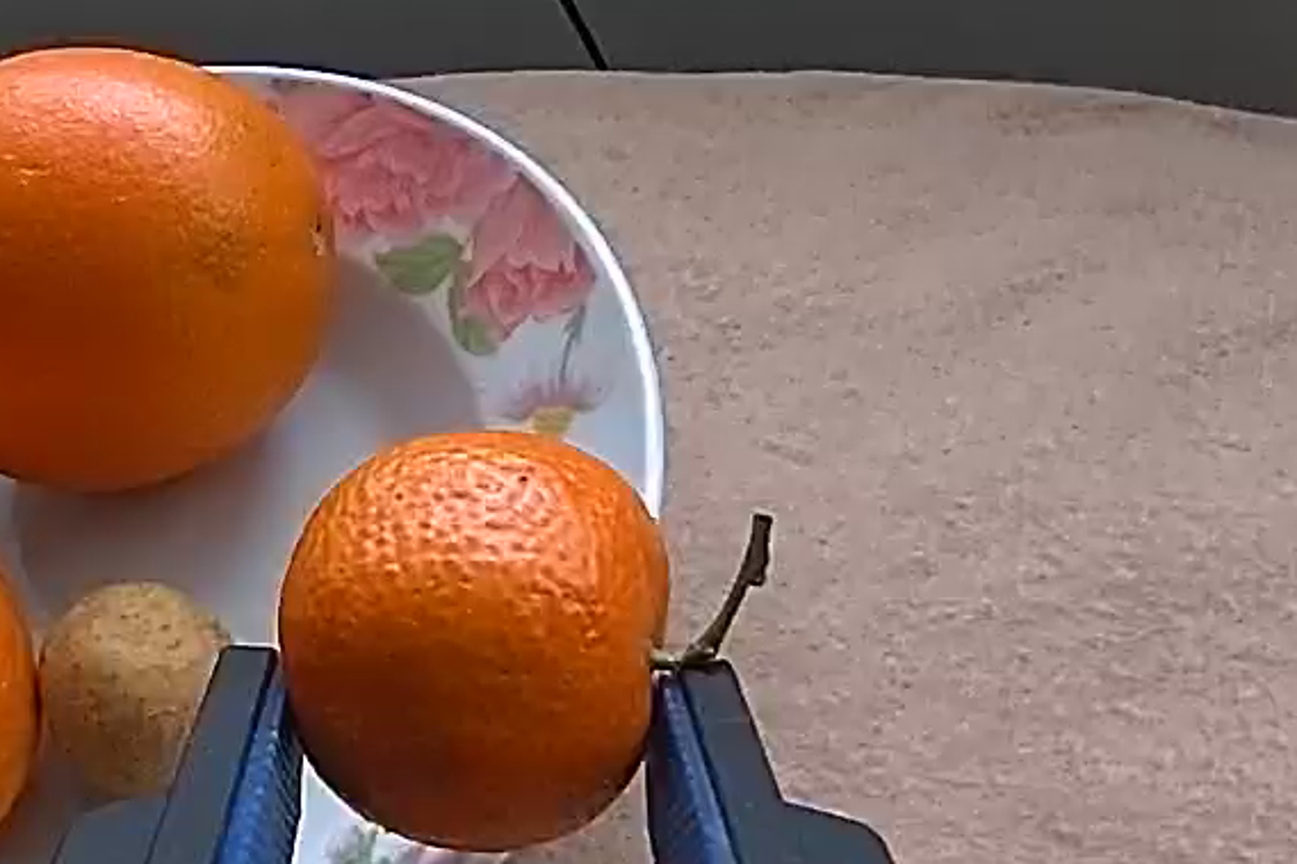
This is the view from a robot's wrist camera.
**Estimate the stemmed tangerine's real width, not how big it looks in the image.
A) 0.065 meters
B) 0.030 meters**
B)

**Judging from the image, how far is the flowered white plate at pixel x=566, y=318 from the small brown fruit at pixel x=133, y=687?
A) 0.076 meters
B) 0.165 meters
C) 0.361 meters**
A)

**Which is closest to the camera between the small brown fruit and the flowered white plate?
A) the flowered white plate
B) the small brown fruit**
B)

